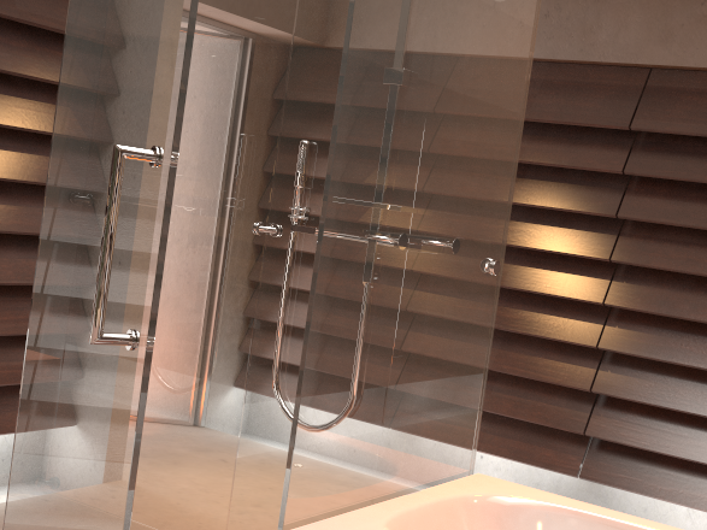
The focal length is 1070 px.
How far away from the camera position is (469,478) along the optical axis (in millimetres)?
3041

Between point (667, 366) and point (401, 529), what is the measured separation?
7.19ft

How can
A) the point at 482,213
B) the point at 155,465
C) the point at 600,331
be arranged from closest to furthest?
the point at 482,213, the point at 155,465, the point at 600,331

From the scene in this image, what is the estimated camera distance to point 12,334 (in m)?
4.09

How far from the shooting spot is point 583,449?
15.1 ft

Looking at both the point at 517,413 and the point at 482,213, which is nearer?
the point at 482,213

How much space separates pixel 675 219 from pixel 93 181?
8.70 feet

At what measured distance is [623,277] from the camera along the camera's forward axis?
14.8 feet

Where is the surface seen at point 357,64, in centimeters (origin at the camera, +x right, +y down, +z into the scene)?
(1, -44, 237)

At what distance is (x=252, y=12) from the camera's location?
3385 millimetres

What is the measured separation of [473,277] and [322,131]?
82 centimetres

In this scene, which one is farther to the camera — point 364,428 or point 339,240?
point 364,428

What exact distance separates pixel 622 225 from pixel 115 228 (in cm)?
292

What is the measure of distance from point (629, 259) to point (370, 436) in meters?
2.17

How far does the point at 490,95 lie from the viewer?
2894 millimetres

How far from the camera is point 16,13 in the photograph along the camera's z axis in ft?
12.8

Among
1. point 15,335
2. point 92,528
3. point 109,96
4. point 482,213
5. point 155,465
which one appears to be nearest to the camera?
point 92,528

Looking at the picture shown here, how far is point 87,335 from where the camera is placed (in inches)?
96.3

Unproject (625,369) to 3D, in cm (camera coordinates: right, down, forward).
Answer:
(117, 45, 450)

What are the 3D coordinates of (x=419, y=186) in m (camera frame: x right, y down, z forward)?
(0.17, -0.20, 2.66)

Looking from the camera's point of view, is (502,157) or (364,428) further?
(502,157)

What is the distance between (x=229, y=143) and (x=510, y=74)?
0.94 metres

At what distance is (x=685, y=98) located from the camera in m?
4.40
